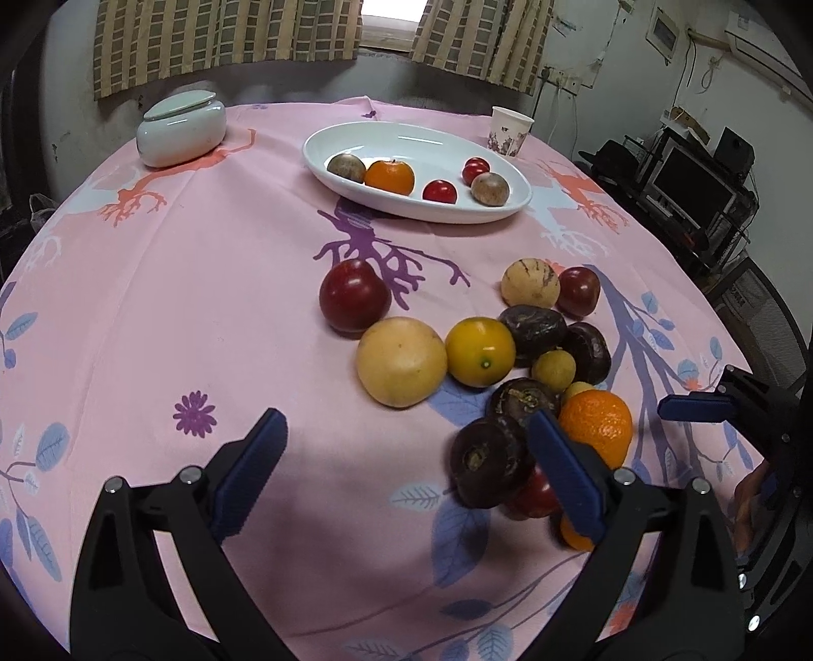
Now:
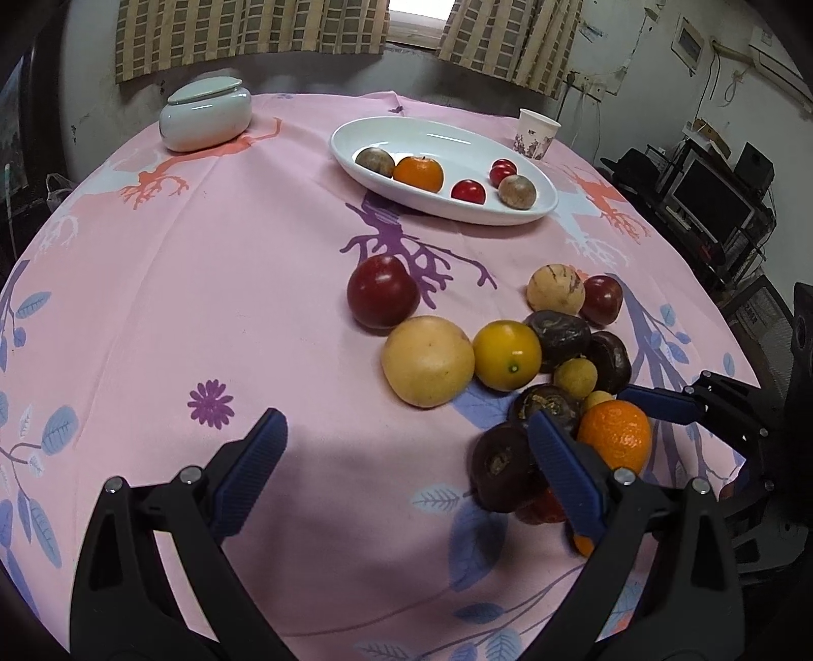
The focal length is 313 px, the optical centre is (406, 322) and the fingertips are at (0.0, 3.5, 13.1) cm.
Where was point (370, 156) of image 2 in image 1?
[341, 163]
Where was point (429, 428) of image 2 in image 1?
[404, 427]
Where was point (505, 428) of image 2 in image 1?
[482, 424]
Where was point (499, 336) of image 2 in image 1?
[471, 333]
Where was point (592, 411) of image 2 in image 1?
[569, 402]
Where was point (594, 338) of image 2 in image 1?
[572, 330]
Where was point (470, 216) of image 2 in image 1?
[442, 216]
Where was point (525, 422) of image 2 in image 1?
[501, 417]
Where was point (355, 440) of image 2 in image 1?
[333, 441]
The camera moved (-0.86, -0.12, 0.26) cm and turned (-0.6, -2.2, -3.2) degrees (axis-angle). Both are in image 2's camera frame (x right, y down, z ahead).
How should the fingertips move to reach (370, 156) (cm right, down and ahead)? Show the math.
Same point in image 1: (341, 163)
Lens distortion: too large to triangulate
Depth by eye ≈ 25.2 cm
Right of the camera ≈ -3.2 cm
Down from the camera ≈ -14.9 cm
Offset = (right, down, depth) − fingertips = (-3.2, -14.9, 25.2) − (0.0, 3.5, 13.1) = (-3.2, -18.4, 12.1) cm
Between the fingers? no
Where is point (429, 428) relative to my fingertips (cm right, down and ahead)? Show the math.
Same point in image 1: (404, 427)
Lens distortion: small
With the camera's turn undone = (404, 427) rotated by (0.6, 2.2, 3.2) degrees = (410, 423)
Disparity in x = 410 − 429 = -19 px
Pixels from centre = 410 − 406 = 4 px
Depth = (focal length × move right − pixels from centre × move ahead) / disparity = (313 × (-0.86) − 4 × 0.26) / (-19) = (-269.18 − 1.04) / (-19) = -270.22 / (-19) = 14.2 cm
Right of the camera ≈ 1.1 cm
Down from the camera ≈ 5.0 cm
Offset = (right, down, depth) − fingertips = (1.1, 5.0, 14.2) − (0.0, 3.5, 13.1) = (1.1, 1.5, 1.1) cm
Between the fingers? maybe
